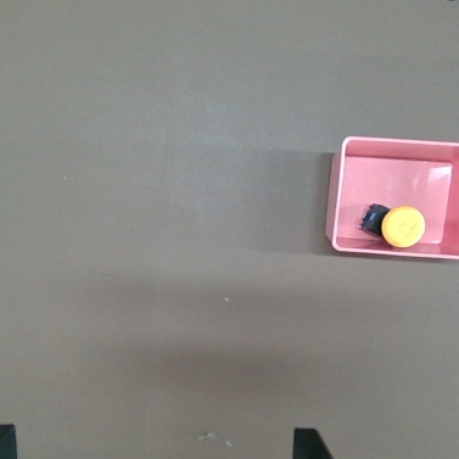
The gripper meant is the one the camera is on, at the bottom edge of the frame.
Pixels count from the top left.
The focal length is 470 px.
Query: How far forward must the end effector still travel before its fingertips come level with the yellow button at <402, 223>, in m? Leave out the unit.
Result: 0.283
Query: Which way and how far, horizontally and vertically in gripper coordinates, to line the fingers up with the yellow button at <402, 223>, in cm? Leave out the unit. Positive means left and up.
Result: -21.1, 7.0
